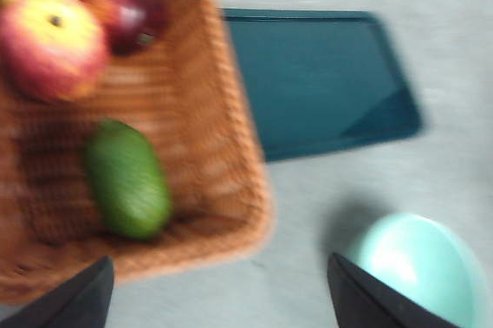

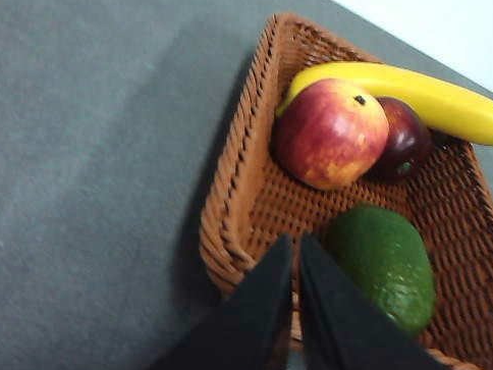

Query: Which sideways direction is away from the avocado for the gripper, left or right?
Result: left
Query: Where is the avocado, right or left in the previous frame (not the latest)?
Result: left
